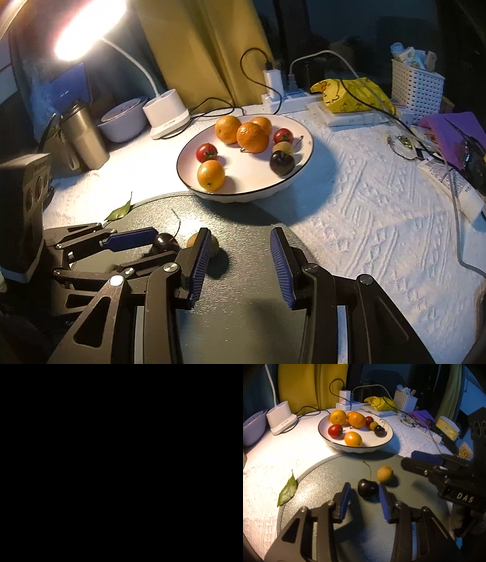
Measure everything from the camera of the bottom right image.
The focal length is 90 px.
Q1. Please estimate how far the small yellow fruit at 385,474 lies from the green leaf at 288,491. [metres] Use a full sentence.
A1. The distance from the small yellow fruit at 385,474 to the green leaf at 288,491 is 0.153 m.

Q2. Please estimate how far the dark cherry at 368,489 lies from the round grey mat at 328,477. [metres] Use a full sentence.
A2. The distance from the dark cherry at 368,489 to the round grey mat at 328,477 is 0.066 m.

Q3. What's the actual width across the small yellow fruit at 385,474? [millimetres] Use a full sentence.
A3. Edge to edge, the small yellow fruit at 385,474 spans 25 mm.

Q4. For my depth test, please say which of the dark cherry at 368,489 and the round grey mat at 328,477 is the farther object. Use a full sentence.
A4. Between the dark cherry at 368,489 and the round grey mat at 328,477, the greater distance from the camera belongs to the round grey mat.

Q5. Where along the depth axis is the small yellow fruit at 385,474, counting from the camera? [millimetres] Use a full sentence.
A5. The depth of the small yellow fruit at 385,474 is 131 mm.

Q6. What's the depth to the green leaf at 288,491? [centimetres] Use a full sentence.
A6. The distance from the camera to the green leaf at 288,491 is 10.3 cm.

